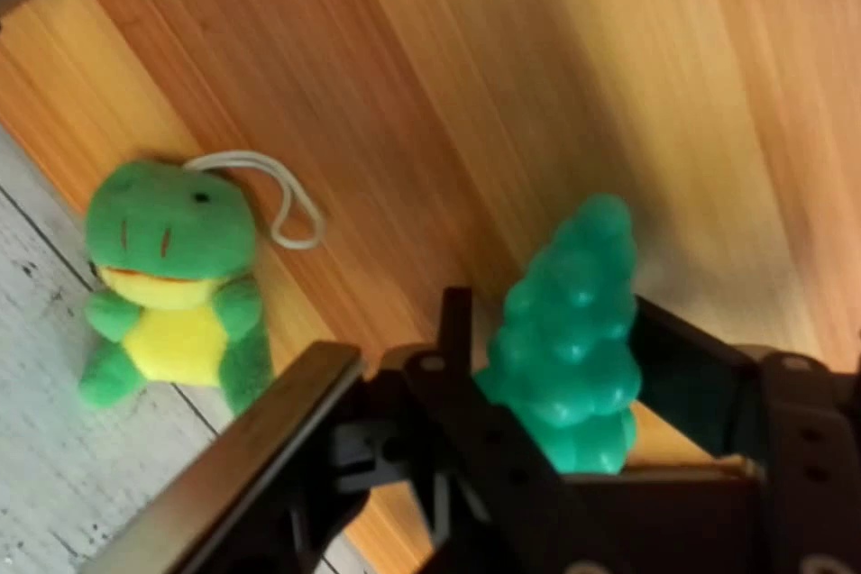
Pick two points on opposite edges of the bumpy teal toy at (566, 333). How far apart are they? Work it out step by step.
True span ≈ 2.8 cm
Edge pixels: (495, 333), (630, 333)
Span in the image = 630 - 495 = 135 px
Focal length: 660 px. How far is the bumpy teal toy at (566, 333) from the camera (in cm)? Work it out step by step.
Distance from the camera = focal length · true span / span in the image = 660 · 2.8 / 135 = 13.7 cm
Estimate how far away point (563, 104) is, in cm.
14.0
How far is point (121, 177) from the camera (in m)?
0.156
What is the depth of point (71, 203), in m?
0.184
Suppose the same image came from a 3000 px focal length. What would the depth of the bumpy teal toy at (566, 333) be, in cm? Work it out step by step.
Distance from the camera = focal length · true span / span in the image = 3000 · 2.8 / 135 = 62.2 cm
